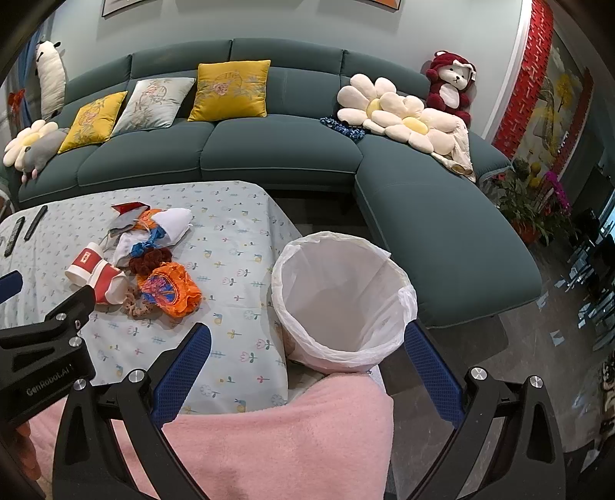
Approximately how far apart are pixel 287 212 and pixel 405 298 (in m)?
0.934

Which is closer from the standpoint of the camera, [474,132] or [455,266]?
[455,266]

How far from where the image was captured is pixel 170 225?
397mm

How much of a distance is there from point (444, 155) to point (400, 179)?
54.3cm

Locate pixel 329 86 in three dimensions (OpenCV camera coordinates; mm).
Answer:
(130, -1070, 1196)

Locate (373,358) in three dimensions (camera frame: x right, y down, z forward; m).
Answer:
(0.091, 0.139, 0.305)

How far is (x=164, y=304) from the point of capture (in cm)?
31.4

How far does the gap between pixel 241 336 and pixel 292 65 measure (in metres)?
1.528

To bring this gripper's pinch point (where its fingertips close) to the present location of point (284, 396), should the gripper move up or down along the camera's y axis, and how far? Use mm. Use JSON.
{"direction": "down", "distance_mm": 147}

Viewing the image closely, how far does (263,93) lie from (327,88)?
1.367ft

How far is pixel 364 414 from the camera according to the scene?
0.728 feet

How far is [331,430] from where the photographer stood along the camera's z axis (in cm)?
20.3

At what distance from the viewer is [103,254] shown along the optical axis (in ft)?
1.207

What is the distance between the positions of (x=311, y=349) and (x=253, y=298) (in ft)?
0.424

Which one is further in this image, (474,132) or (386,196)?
(474,132)

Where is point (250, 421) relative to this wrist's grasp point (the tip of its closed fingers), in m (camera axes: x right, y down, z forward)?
(-0.066, 0.143, 0.085)

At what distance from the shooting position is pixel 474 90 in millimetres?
1149

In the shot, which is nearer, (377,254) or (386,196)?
(377,254)

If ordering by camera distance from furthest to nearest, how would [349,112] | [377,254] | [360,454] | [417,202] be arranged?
[349,112], [417,202], [377,254], [360,454]

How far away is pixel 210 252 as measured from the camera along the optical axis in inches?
16.66

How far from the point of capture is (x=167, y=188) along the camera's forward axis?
0.539 m

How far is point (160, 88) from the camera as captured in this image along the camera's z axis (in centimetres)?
86.5

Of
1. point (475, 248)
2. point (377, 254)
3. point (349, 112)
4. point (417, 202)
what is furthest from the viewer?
point (349, 112)

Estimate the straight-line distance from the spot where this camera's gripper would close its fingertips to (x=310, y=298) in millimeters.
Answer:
420

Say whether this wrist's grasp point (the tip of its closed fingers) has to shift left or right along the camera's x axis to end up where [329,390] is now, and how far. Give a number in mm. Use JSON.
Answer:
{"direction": "right", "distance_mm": 25}

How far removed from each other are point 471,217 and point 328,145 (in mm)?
673

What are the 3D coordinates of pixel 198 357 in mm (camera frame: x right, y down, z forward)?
(-50, 45, 93)
